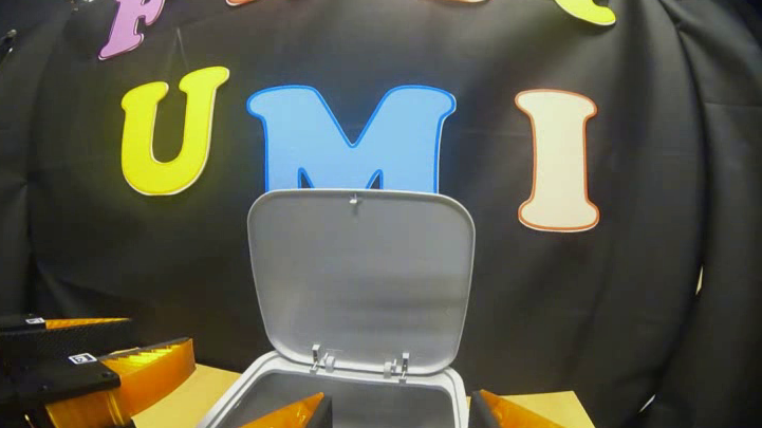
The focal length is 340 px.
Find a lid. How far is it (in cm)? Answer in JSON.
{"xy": [359, 252], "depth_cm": 26.3}
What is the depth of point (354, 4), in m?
0.443
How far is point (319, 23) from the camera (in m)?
0.453
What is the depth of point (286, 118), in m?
0.495
